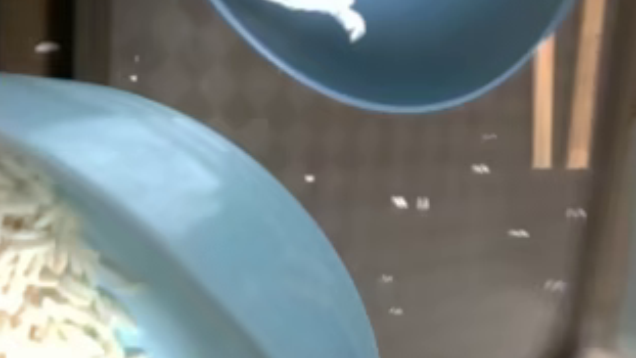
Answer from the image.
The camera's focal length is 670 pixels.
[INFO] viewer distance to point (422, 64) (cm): 25.6
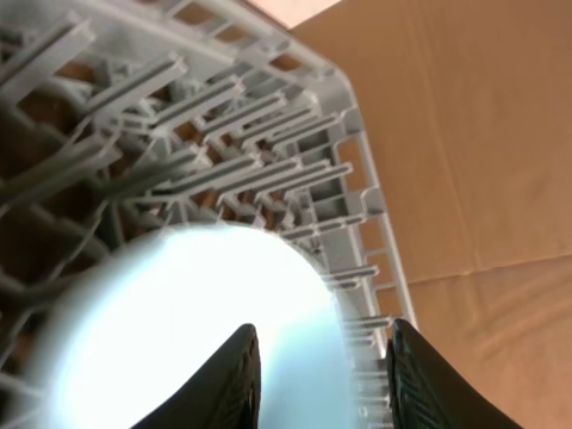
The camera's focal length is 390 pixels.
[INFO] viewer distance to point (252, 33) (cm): 30.9
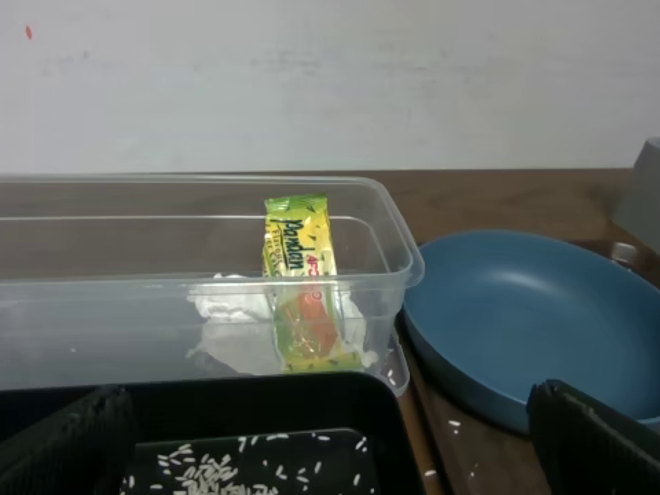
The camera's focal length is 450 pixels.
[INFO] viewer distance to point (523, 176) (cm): 64.7
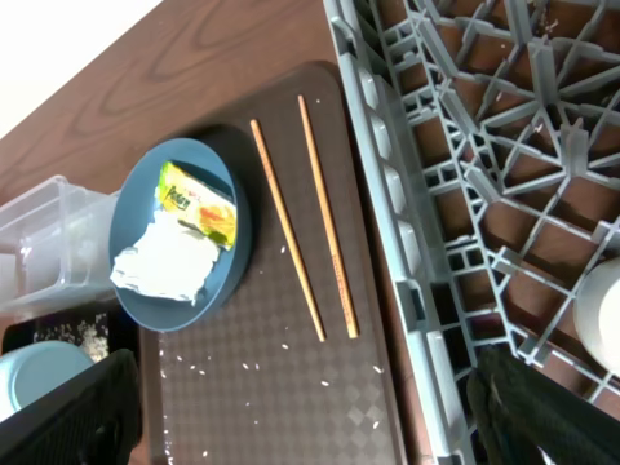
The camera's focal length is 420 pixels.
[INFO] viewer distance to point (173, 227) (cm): 46.0
